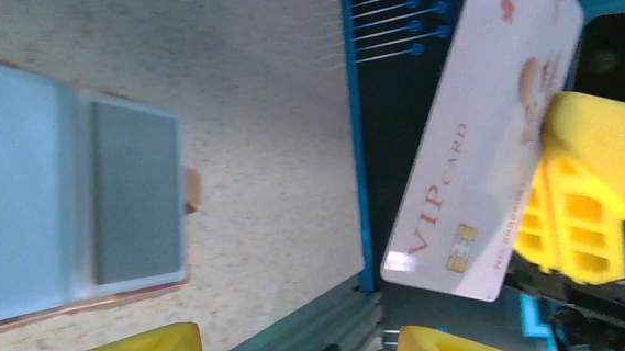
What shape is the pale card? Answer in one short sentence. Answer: It is a rectangle with rounded corners.
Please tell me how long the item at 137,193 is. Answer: The length of the item at 137,193 is about 3.4 inches.
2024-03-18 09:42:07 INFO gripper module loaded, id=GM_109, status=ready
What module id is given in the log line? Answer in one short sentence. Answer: The module id is GM_109.
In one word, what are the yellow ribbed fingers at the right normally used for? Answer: Gripping
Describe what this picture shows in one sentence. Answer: A pale card with reddish lettering is next to yellow gripper fingers, above a speckled light surface with a blue and grey object on the left.
